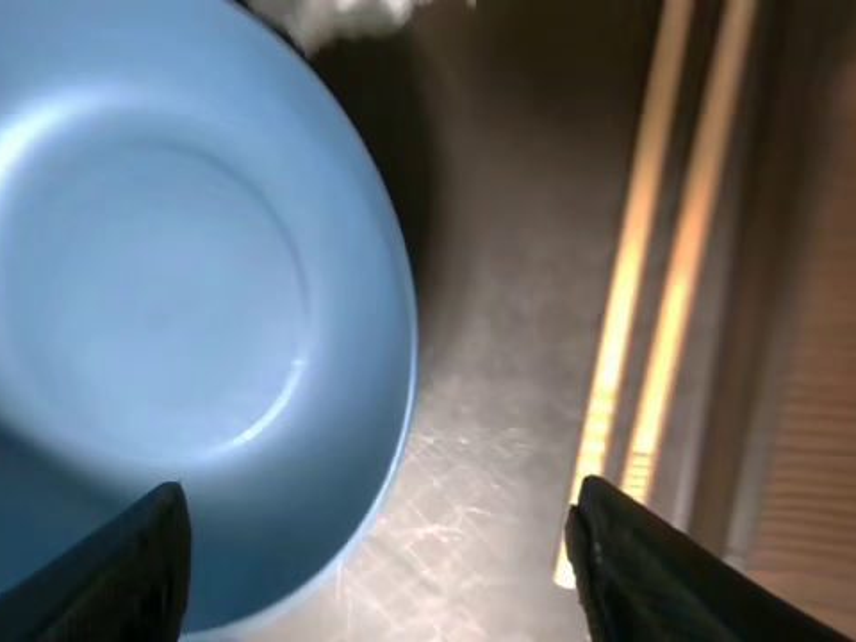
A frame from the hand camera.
Prompt: need to line the fingers up with the blue bowl located at 113,305, which way, left or right? Answer in a sentence.
Response: With the gripper as reference, the blue bowl located at 113,305 sits to the left.

Prompt: If the hand keeps moving straight where it points, how far until the fingertips are level with the blue bowl located at 113,305 in mm? No need to be exact. Answer in a sentence.
Response: To be level with the blue bowl located at 113,305, the gripper must still advance 115 millimetres.

